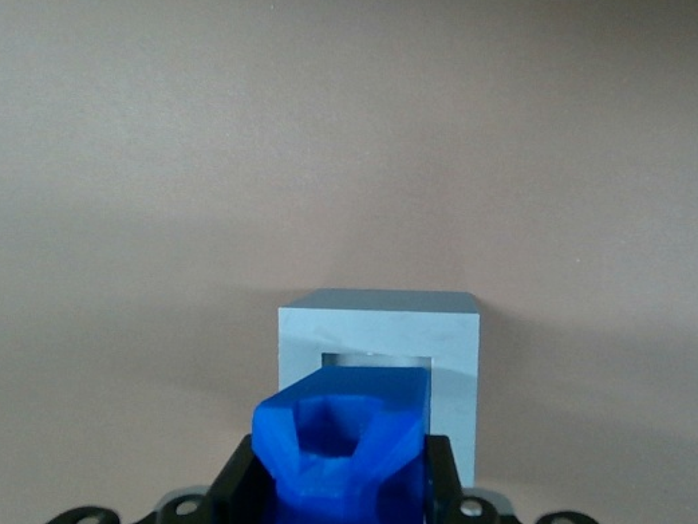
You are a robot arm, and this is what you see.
farther from viewpoint point (11,144) vs point (689,489) = point (11,144)
point (434,445) vs point (113,223) farther = point (113,223)
measured distance point (689,489) to point (434,445) = 0.241 m
range to point (651,270) = 0.279 m
estimated depth of point (131,268) = 0.328 m
